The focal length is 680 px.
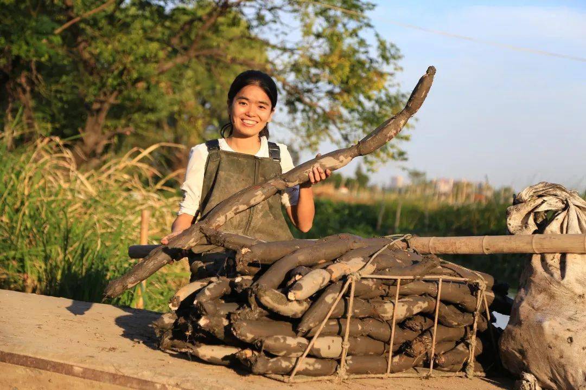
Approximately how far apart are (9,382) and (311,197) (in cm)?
184

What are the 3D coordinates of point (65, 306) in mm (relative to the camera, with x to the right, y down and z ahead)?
(-1358, 667, 4062)

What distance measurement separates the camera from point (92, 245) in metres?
6.48

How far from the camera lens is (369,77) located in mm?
12500

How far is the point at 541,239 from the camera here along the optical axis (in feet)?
10.1

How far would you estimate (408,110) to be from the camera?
3.20 metres

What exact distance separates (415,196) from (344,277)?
13.2 meters

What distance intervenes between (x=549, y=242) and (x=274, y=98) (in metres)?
1.75

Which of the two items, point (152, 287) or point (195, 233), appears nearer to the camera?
point (195, 233)

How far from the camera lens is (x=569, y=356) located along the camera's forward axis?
9.28 feet

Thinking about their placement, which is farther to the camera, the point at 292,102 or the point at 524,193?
the point at 292,102

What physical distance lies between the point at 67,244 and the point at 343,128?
7741mm

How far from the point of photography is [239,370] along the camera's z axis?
2783 mm

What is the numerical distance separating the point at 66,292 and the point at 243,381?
3.69m

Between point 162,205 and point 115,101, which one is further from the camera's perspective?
point 115,101

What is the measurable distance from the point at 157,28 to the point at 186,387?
1156 centimetres

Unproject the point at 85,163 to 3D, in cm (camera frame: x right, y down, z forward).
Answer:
(-333, -50, 1091)

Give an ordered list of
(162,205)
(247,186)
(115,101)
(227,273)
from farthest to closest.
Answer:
(115,101) > (162,205) > (247,186) > (227,273)

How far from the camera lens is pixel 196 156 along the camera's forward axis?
3.85 meters

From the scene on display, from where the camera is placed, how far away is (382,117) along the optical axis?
1295 cm

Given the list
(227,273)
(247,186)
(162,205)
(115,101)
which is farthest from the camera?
(115,101)

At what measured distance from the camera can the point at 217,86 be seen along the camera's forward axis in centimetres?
2584

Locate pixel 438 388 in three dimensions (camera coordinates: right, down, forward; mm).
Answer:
(620, 826, 2893)
